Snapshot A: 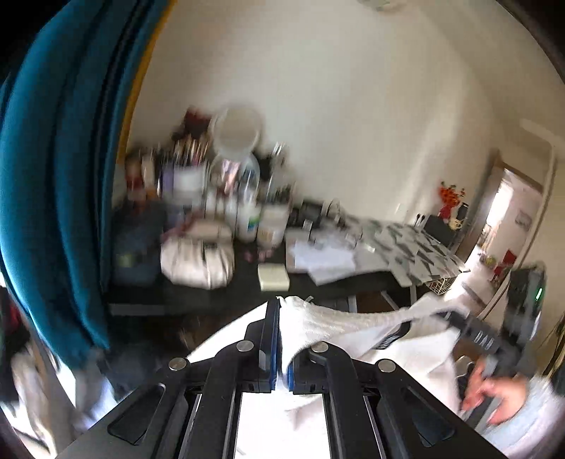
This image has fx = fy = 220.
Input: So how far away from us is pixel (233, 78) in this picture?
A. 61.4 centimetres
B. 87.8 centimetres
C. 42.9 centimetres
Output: A.
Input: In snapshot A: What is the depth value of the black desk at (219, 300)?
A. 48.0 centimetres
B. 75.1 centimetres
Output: A.
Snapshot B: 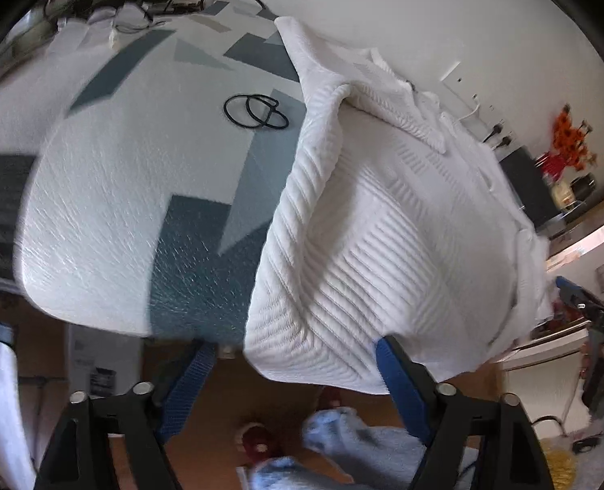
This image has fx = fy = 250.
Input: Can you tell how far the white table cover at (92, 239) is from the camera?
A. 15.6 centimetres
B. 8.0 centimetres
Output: B.
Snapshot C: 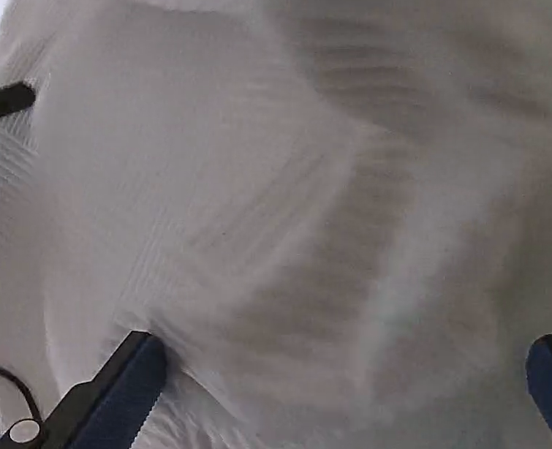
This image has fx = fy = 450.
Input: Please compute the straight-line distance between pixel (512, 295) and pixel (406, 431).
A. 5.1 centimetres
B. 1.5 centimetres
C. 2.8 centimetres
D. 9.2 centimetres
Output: A.
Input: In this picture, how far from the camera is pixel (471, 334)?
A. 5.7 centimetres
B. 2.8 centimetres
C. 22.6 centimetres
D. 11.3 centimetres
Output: D.
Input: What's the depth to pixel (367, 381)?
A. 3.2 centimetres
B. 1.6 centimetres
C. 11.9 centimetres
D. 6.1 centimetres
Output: C.
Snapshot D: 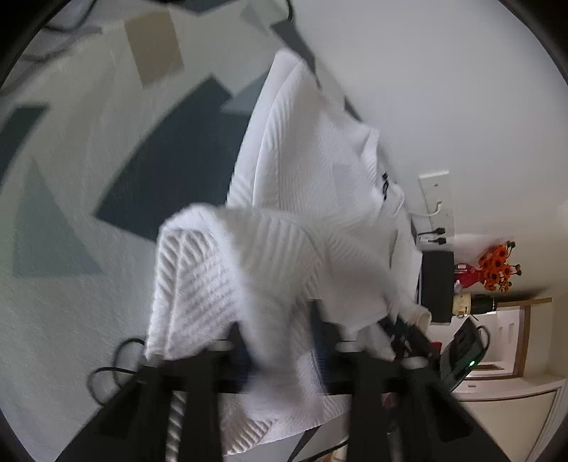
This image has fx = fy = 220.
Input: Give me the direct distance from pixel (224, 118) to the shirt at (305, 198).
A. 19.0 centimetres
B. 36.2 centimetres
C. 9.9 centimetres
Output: C.
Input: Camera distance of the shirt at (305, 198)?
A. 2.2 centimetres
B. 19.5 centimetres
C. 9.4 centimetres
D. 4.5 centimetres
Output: B.
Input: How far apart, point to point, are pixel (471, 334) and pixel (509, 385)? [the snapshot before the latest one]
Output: 1.9 centimetres
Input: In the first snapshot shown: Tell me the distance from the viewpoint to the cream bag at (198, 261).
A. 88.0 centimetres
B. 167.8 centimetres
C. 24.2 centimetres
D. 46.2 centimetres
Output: D.
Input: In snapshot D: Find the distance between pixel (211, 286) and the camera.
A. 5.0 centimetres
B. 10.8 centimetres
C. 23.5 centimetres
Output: B.
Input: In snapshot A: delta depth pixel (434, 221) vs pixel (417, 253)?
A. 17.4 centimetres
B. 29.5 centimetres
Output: B.
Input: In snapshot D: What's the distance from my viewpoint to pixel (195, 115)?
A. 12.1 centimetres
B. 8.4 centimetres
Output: A.
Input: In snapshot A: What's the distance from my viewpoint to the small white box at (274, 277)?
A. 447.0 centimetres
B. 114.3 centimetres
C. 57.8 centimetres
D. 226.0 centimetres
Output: C.
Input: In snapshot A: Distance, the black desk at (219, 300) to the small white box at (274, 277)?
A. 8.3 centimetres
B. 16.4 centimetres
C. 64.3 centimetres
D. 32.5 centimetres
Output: B.
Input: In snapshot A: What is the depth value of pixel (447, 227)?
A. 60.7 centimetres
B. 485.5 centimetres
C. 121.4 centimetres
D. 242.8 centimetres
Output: C.
